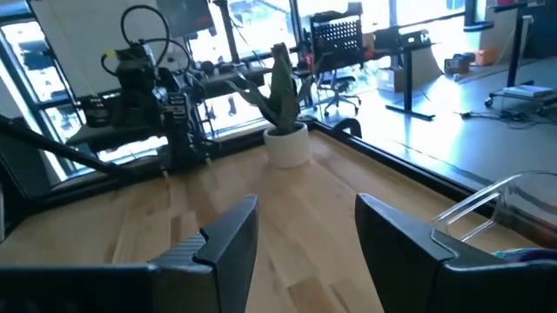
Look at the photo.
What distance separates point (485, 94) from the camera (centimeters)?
about 340.8 cm
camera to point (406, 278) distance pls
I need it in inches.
about 2.8 in
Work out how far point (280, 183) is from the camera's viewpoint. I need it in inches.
about 22.0 in
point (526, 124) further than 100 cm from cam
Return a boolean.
true
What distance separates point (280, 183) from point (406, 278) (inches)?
about 19.2 in
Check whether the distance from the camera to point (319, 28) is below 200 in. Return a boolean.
true
